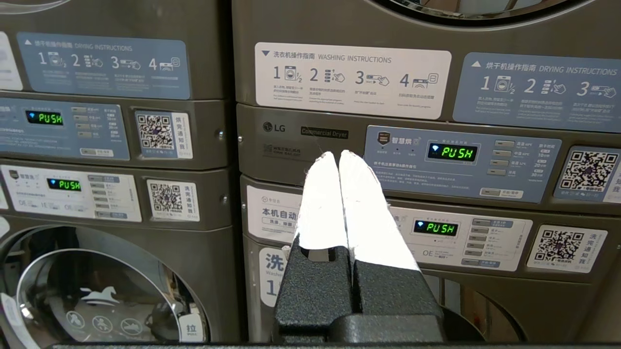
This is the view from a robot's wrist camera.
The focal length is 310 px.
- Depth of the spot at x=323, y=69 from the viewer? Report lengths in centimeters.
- 46.9 cm from the camera.
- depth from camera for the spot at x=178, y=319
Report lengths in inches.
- It's 29.4 in away.
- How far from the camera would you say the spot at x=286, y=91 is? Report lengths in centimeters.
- Looks like 49.4 cm.
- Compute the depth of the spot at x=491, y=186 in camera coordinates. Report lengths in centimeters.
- Roughly 49.7 cm from the viewpoint.
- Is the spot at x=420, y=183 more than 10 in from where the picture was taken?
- yes
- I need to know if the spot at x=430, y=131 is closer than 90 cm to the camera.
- yes
